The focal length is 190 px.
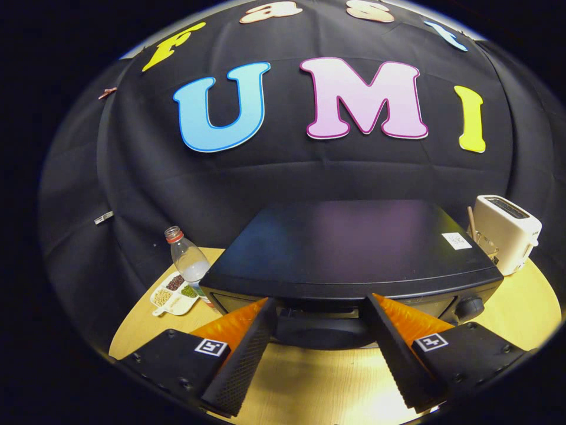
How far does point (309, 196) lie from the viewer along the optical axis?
23.10 inches

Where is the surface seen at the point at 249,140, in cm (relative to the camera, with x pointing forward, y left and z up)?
(54.1, 11.3, 25.2)

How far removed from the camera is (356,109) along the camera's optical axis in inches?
17.14

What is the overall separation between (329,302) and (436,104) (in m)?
0.712

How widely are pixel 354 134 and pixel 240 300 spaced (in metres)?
0.533

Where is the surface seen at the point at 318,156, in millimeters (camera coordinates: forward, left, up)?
(527, -97, 187)

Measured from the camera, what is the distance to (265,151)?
549 millimetres

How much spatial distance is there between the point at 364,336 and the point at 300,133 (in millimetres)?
546

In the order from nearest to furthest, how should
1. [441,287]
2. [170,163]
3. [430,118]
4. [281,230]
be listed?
[441,287], [281,230], [430,118], [170,163]

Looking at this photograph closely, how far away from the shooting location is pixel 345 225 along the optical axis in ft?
0.751

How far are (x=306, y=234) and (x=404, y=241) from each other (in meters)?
0.115

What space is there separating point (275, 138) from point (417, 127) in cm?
44.3

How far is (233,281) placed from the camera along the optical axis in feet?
0.538

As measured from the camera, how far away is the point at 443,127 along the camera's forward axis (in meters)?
0.391

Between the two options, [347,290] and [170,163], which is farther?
[170,163]

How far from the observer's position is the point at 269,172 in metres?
0.575

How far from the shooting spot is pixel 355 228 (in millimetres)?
219

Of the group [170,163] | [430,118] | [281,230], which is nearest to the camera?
[281,230]

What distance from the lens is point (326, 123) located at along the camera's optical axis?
47.4cm

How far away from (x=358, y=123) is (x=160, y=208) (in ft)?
2.810

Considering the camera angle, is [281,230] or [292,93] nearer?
[281,230]

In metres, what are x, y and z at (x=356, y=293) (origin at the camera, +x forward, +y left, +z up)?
(0.129, -0.055, -0.073)

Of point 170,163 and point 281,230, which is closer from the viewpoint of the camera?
point 281,230
